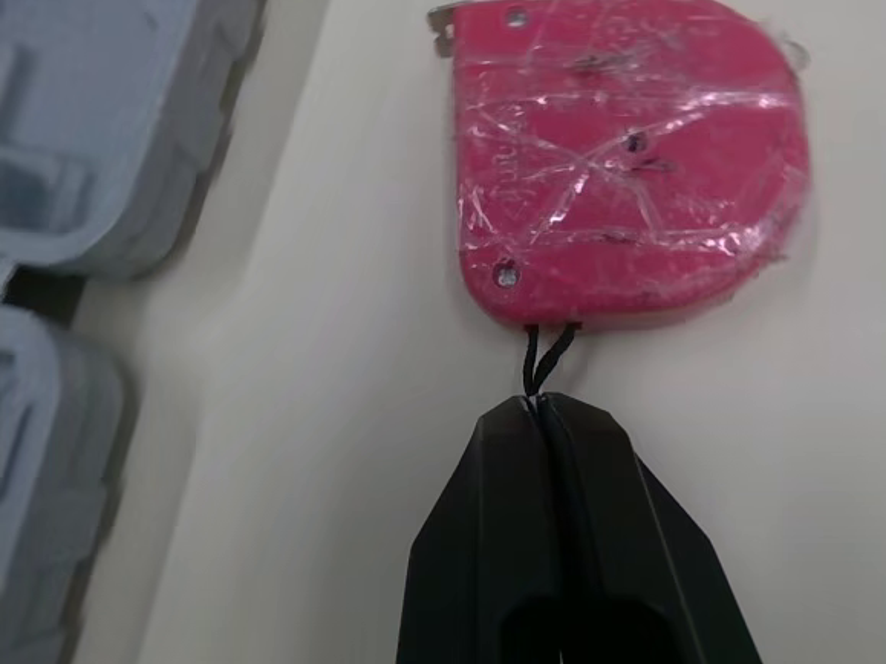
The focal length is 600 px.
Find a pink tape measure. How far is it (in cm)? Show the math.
Location: (634, 162)
Edges: (458, 173), (806, 130)
Span in the image = √((806 - 458)² + (173 - 130)²) = 351 px
Actual span ≈ 5.8 cm
Depth = focal length × actual span / span in the image = 600 × 5.8 / 351 = 9.9 cm
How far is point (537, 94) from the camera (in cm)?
10.1
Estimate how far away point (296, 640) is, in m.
0.104
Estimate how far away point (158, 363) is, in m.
0.116
